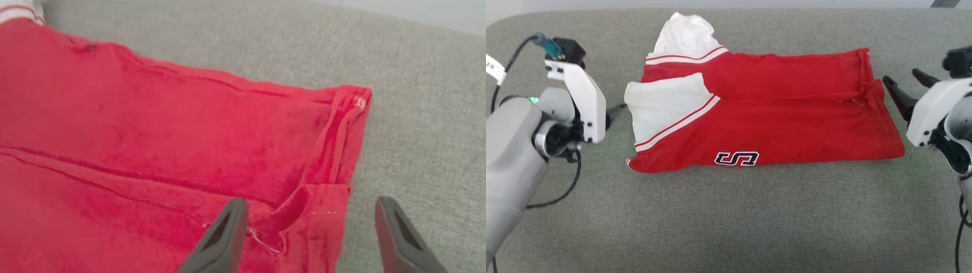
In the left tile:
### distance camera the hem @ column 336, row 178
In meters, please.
The depth is 0.167 meters.

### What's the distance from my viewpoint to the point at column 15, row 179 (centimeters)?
Approximately 20.2 centimeters.

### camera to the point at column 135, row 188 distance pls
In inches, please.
The depth is 7.4 inches.

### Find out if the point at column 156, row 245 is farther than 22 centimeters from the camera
No.

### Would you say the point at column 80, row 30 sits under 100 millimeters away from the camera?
No.

